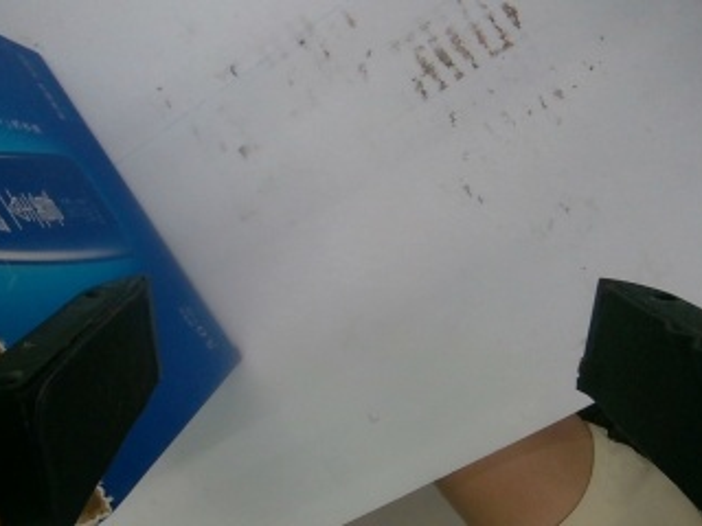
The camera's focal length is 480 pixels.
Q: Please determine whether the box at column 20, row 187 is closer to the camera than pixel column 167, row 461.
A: Yes
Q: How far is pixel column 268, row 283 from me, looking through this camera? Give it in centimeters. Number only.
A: 31.8
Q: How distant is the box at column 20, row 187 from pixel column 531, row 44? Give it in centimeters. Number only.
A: 28.8
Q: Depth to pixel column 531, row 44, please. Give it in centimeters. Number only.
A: 29.0
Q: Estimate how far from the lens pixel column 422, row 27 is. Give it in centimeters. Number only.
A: 29.1
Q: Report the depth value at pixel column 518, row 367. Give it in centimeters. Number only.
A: 32.0
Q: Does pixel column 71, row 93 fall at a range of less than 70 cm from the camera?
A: Yes
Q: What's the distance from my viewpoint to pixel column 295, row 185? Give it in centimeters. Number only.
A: 30.7
